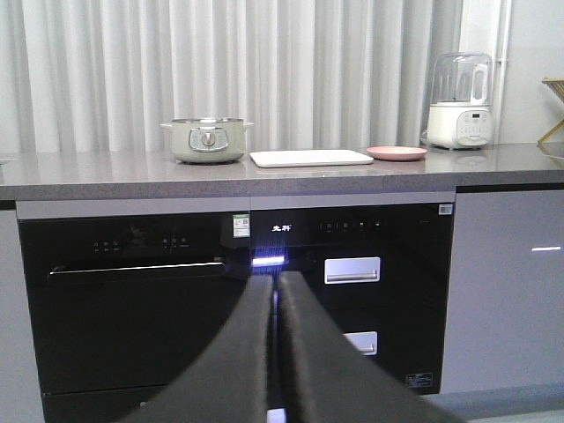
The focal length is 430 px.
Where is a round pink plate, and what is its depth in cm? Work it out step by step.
Pixel: (396, 152)
Edge pixels: (368, 154), (426, 154)
Apparent size = 426 - 368 = 58 px
True size ~ 18.1 cm
Distance = focal length * true size / apparent size = 430 * 18.1 / 58 = 134.2 cm
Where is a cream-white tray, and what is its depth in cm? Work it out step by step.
Pixel: (312, 158)
Edge pixels: (251, 160), (371, 157)
Apparent size = sqrt((371 - 251)**2 + (160 - 157)**2) = 120 px
True size ~ 39.2 cm
Distance = focal length * true size / apparent size = 430 * 39.2 / 120 = 140.5 cm
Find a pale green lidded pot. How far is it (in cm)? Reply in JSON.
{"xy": [206, 140], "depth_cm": 132.2}
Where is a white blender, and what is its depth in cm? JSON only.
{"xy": [459, 101], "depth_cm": 170.1}
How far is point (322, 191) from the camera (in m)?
1.193
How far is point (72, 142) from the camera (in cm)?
173.0
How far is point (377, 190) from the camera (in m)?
1.212
